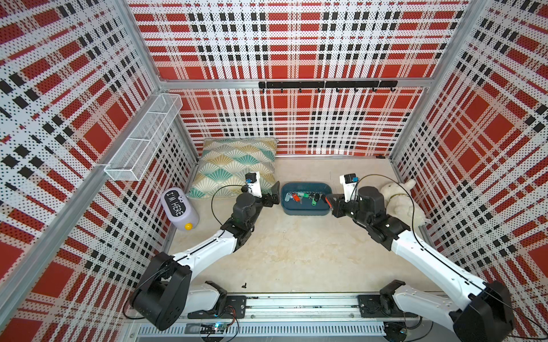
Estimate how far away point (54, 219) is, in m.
0.507
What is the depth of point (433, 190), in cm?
95.3
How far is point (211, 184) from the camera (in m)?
0.939
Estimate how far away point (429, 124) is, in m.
0.976
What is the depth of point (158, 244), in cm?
92.7
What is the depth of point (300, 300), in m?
0.778
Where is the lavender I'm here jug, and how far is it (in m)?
(182, 214), 0.876 m
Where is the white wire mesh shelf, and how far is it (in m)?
(130, 160), 0.703 m
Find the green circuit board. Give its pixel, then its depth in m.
(215, 327), 0.703 m
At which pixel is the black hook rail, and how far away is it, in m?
(374, 84), 0.901 m
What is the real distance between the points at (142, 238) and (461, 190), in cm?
124.9
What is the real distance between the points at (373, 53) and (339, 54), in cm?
13.5
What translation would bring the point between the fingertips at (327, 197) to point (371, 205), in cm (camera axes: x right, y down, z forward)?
8.1, 0.3, -20.8
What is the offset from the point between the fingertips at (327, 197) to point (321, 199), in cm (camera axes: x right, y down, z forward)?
1.9, 3.9, 25.6
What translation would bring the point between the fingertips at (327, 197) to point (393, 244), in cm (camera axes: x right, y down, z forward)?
12.0, 9.8, -25.0
